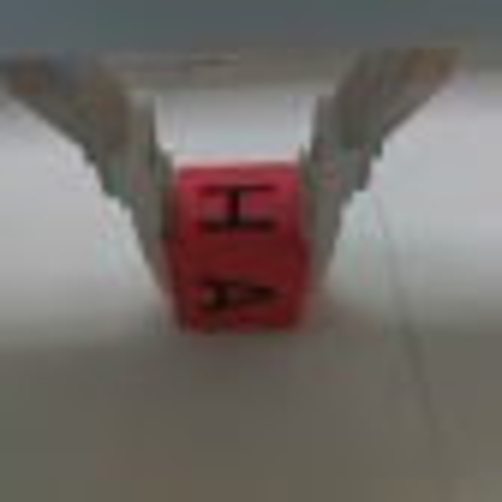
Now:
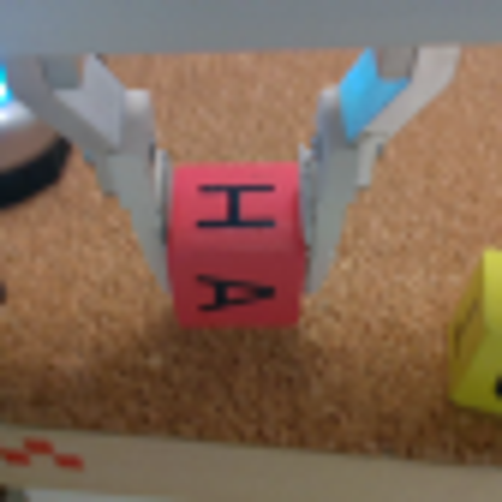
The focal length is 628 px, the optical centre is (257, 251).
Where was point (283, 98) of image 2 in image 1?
out of view
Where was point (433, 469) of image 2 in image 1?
out of view
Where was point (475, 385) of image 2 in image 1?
out of view
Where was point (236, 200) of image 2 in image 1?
moved
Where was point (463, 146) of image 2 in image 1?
out of view
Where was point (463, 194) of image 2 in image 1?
out of view
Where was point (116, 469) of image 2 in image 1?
out of view
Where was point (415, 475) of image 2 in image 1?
out of view
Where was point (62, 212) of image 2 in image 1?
out of view
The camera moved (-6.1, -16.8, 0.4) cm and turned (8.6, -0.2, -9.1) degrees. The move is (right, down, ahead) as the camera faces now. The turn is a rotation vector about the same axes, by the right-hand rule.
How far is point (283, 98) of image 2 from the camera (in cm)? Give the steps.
In image 1: out of view, so can't triangulate
Estimated depth ≈ 32.3 cm
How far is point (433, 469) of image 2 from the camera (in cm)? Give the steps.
In image 1: out of view, so can't triangulate
Estimated depth ≈ 17.9 cm
